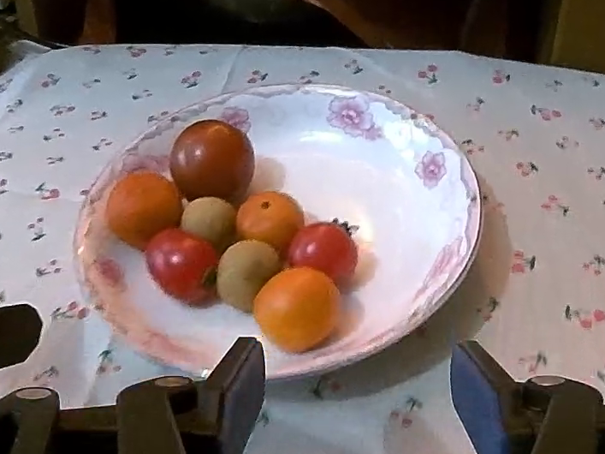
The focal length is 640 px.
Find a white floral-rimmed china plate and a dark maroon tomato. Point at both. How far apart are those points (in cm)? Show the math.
White floral-rimmed china plate: at (401, 128), depth: about 32.3 cm
Dark maroon tomato: at (213, 158), depth: about 28.9 cm
Offset across the image: about 9.1 cm
Depth offset = 32.3 - 28.9 = 3.4 cm
Distance = sqrt(offset across the image^2 + depth offset^2) = sqrt(9.1^2 + 3.4^2) = 9.7 cm
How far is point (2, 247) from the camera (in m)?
0.303
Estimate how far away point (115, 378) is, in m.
0.249
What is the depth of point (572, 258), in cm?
29.1
